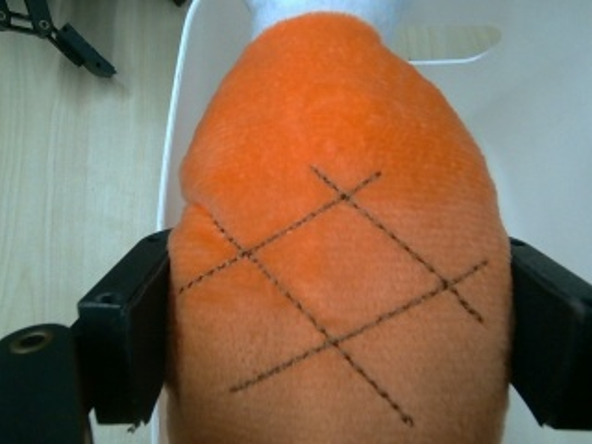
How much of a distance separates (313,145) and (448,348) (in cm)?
4.2

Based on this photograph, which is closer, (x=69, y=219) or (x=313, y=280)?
(x=313, y=280)

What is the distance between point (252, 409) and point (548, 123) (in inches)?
9.34

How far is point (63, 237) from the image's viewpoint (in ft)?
0.863

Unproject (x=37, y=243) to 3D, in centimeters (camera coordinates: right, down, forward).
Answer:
(-17.1, 1.4, 26.1)

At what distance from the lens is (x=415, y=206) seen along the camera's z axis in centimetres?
7.0

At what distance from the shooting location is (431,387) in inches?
2.60

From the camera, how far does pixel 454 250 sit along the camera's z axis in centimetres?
7.1

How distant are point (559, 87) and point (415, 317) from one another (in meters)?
0.210

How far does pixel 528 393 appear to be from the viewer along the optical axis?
0.075 meters

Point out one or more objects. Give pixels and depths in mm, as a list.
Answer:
- plush drumstick [341,213]: 70 mm

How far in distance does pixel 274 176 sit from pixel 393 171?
0.021m

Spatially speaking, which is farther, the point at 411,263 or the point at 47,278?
the point at 47,278

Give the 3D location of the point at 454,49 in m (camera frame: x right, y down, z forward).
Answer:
(0.121, -0.133, 0.310)

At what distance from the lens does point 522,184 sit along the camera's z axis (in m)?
0.256

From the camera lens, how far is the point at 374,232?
2.74 inches

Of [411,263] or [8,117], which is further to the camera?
[8,117]

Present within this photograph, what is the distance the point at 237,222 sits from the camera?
7.3 cm
